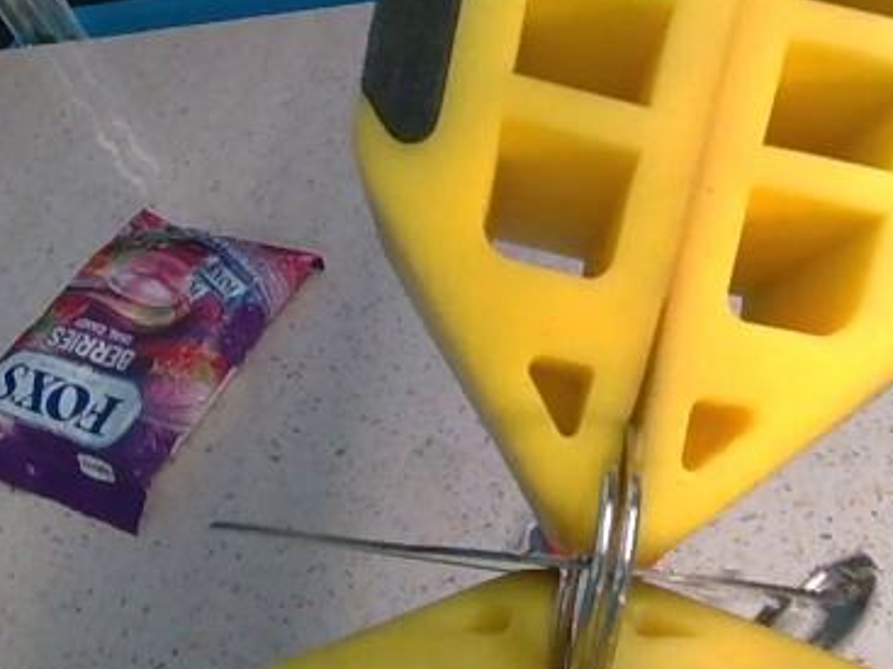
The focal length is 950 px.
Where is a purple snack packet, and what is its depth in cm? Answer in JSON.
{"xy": [135, 336], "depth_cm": 46.3}
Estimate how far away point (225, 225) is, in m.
0.558
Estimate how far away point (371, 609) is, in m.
0.375
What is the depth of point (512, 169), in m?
0.075
